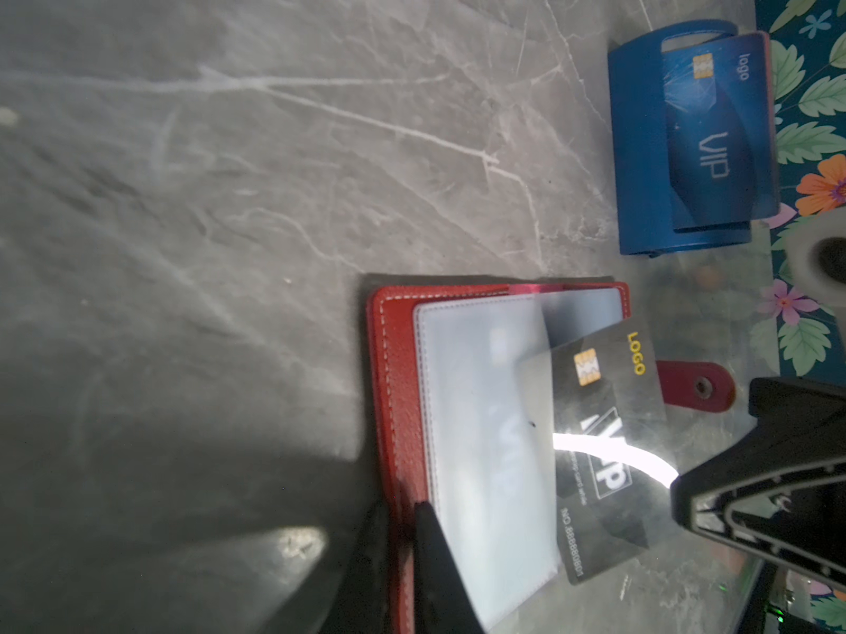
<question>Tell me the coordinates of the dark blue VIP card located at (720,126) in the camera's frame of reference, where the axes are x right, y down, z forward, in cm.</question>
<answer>(16.2, -9.2, 18.0)</answer>
